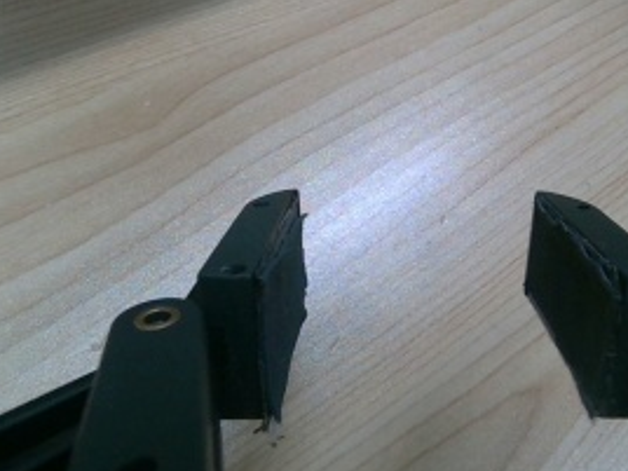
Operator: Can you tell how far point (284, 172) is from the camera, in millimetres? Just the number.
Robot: 151
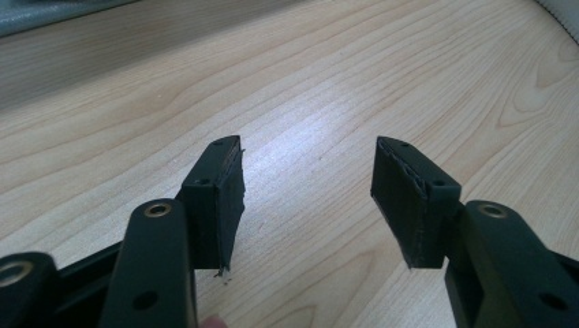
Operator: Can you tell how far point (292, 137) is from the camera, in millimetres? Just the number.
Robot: 165
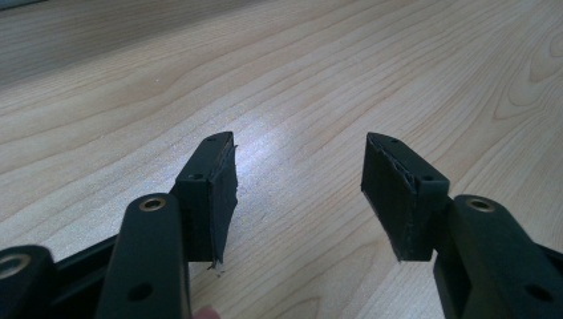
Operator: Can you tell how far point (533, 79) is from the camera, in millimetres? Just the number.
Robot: 237
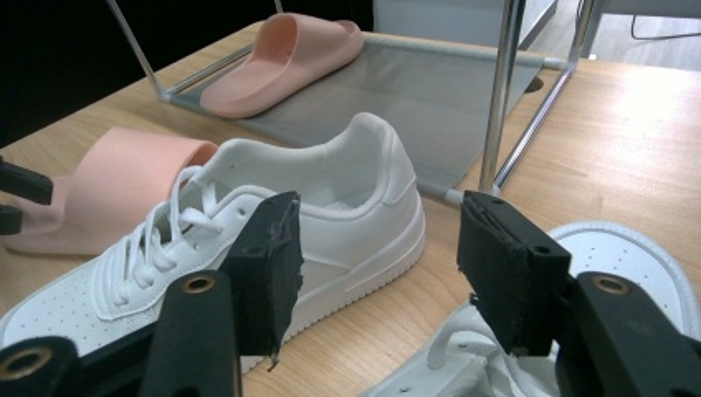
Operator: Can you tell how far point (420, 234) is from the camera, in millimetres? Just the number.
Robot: 248
